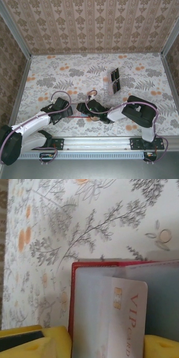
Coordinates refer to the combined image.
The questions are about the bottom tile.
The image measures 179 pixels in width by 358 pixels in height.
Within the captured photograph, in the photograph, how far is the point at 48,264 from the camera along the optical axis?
24.3 centimetres

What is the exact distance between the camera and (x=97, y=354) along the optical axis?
122mm

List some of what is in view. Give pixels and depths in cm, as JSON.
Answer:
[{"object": "pale credit card", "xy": [124, 320], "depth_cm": 10.0}]

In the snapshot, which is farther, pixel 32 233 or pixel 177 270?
pixel 32 233

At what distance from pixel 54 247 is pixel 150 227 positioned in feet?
0.451

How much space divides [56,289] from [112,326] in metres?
0.120

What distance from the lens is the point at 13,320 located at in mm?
381

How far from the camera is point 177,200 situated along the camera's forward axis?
9.9 centimetres

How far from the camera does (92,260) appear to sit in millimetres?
163

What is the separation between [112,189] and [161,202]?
48 mm

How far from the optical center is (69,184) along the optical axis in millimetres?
204

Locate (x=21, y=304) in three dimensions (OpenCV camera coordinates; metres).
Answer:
(-0.112, 0.059, 0.337)

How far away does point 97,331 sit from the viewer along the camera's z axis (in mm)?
126

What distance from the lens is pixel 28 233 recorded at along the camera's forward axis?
31.9cm

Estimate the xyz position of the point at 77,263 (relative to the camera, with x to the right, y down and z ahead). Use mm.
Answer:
(-10, -4, 180)

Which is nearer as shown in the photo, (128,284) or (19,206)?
(128,284)

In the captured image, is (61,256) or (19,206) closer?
(61,256)

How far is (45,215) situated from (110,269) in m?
0.163
